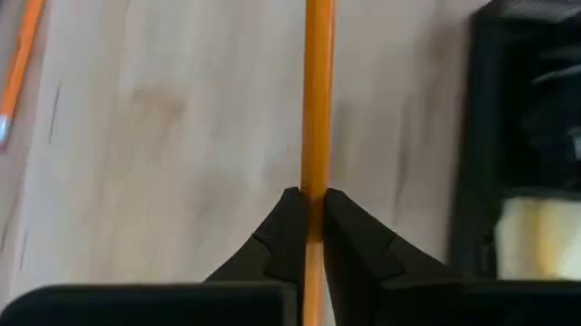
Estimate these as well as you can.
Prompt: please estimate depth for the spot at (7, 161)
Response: 21.1 cm

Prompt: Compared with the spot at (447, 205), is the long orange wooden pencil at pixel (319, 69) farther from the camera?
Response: nope

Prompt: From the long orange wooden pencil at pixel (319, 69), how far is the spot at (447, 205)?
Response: 16.5 cm

